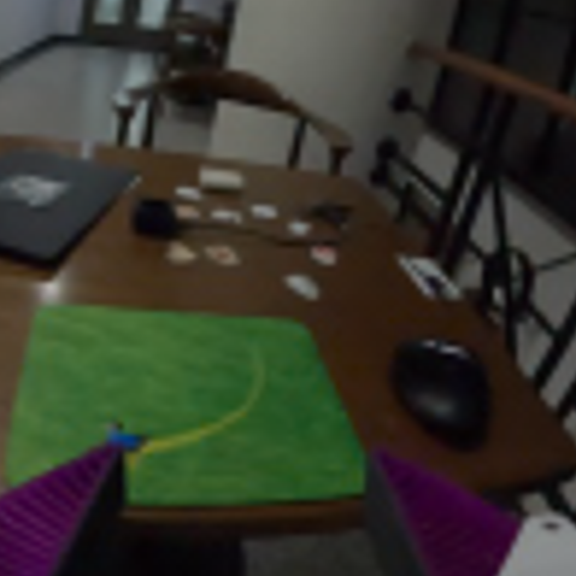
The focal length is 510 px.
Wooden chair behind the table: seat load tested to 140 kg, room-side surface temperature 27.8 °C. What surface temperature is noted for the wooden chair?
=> The chair's noted surface temperature is 27.8 °C.
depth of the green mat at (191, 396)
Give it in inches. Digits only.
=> 15.4
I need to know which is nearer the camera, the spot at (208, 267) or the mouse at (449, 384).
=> mouse at (449, 384)
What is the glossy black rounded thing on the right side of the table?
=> It is a computer mouse.
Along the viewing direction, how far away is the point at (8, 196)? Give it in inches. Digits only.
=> 22.2
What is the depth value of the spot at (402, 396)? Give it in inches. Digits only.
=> 17.3
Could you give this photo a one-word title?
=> Tabletop
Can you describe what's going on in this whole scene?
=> A gripper with purple ridged fingers is held over a brown table with a green mat, a black computer mouse and a dark flat item with a pale logo. Small pale pieces are scattered farther back around a dark object. Behind the table are a wooden chair and a black metal railing with a wooden top.
